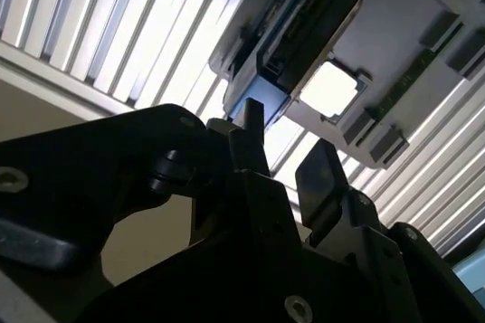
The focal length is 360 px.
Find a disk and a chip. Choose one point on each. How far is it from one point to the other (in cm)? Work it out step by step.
Disk: at (304, 20), depth: about 16.4 cm
Chip: at (329, 88), depth: about 31.7 cm
Offset across the image: about 3.7 cm
Depth offset = 31.7 - 16.4 = 15.3 cm
Total distance = sqrt(offset across the image^2 + depth offset^2) = sqrt(3.7^2 + 15.3^2) = 15.7 cm
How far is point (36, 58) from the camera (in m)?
0.316
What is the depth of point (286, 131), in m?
0.360
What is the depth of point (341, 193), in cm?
12.2
